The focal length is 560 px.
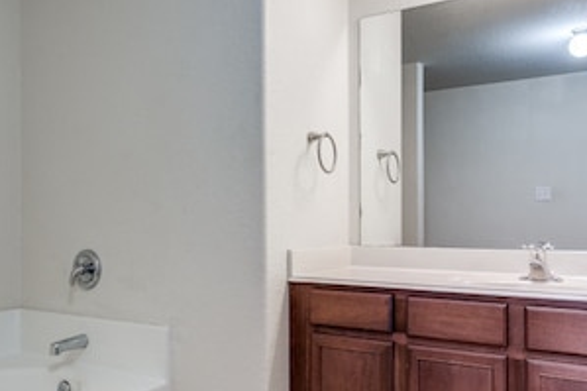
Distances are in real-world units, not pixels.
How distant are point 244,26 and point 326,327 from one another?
3.87ft

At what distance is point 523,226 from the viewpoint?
7.53ft

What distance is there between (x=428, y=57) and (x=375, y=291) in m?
1.09

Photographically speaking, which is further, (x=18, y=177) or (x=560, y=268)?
(x=18, y=177)

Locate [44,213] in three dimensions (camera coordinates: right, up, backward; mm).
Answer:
(-1249, -91, -2762)

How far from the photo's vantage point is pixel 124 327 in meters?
2.41

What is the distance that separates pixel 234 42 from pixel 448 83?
3.16 ft

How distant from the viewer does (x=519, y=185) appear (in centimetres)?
233

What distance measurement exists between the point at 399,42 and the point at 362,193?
69cm

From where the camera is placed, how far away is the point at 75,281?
8.59ft

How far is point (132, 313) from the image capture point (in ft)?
7.90

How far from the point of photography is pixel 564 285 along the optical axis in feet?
6.14

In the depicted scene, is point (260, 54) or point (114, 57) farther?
point (114, 57)

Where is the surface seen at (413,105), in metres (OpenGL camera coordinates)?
(0.53, 0.40, -2.54)

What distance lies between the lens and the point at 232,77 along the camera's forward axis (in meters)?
2.16

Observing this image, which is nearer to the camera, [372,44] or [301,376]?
[301,376]

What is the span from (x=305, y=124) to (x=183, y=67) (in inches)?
21.5

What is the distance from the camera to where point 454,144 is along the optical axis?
8.10 feet

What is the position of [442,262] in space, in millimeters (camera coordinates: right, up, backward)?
(634, -289, -2416)

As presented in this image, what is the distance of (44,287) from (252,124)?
4.82 feet

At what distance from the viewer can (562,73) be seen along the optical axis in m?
2.31
